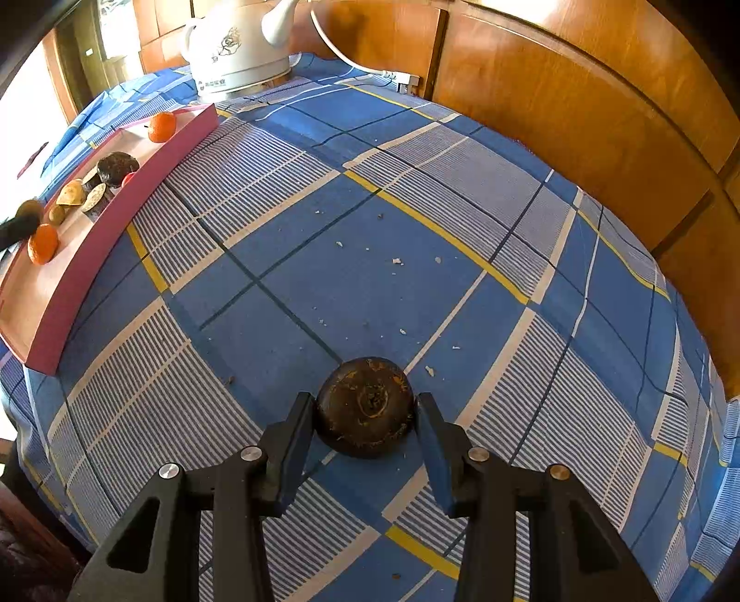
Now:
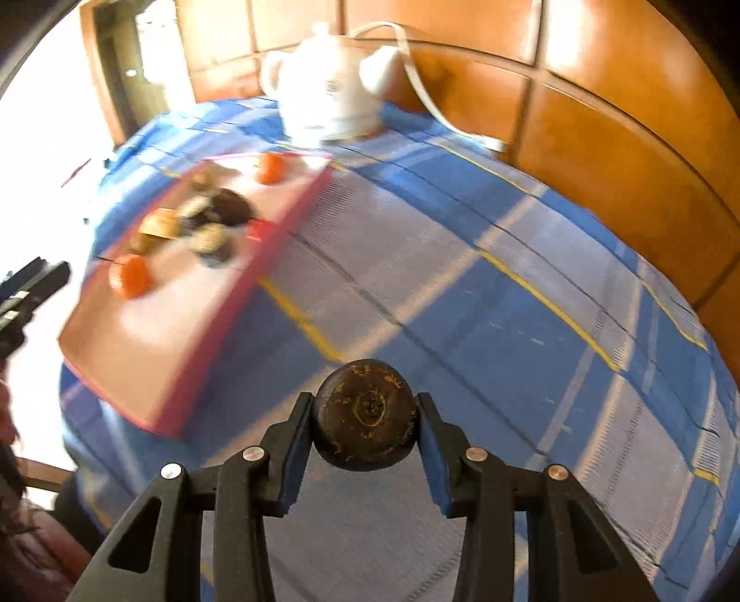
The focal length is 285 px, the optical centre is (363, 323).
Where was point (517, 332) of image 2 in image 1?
[372, 252]
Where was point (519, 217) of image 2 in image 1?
[413, 141]
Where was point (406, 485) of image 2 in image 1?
[209, 422]
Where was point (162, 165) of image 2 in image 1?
[92, 140]
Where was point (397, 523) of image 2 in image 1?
[200, 466]
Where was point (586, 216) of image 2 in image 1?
[509, 144]
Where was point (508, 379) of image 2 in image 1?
[348, 304]
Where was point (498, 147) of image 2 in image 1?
[409, 81]
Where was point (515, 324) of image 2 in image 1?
[371, 243]
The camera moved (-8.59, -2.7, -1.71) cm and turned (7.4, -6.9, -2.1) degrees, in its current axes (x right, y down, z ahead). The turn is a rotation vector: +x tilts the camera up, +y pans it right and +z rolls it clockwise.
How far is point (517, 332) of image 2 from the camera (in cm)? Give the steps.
In image 1: (372, 252)
Lens distortion: too large to triangulate
Depth ~ 18.7 cm
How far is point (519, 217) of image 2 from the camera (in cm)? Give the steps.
In image 1: (413, 141)
Lens distortion: too large to triangulate
Depth ~ 25.7 cm
